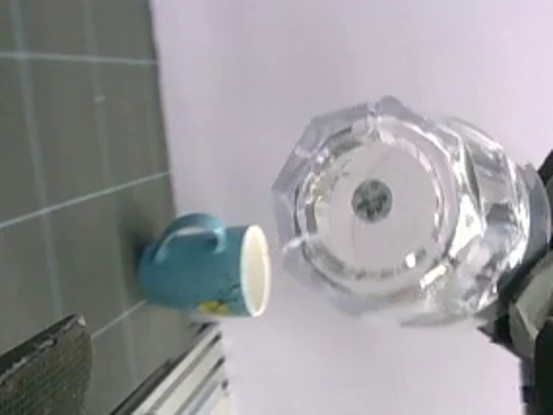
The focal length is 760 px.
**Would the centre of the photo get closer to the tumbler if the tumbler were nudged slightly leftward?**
Yes.

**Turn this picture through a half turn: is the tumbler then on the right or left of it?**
Left.

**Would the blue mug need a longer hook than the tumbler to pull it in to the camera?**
Yes.

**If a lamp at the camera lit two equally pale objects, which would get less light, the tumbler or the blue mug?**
The blue mug.

